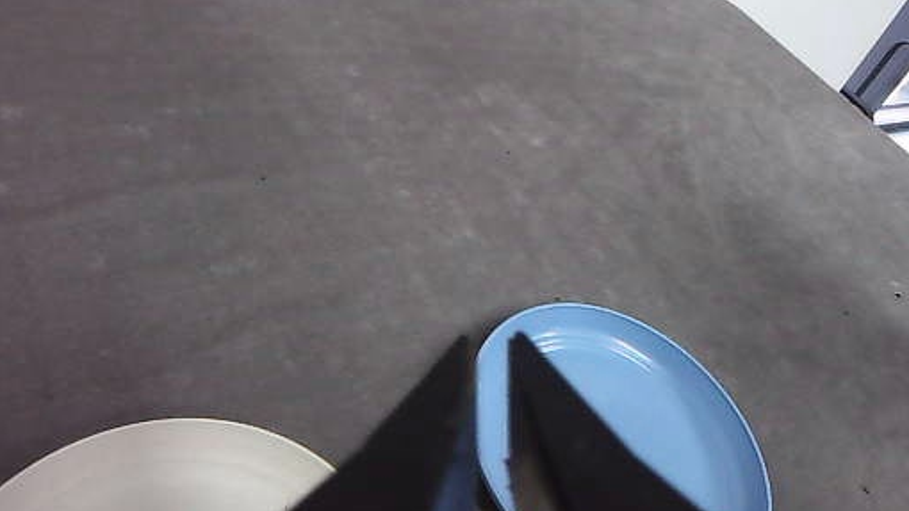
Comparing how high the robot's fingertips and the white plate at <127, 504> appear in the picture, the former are higher.
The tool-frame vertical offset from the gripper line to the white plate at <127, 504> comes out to 0.213 m down.
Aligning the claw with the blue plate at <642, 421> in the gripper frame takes 0.096 m right and 0.275 m down.
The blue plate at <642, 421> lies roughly 0.445 m from the fingertips.
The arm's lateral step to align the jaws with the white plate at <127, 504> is 0.174 m left.
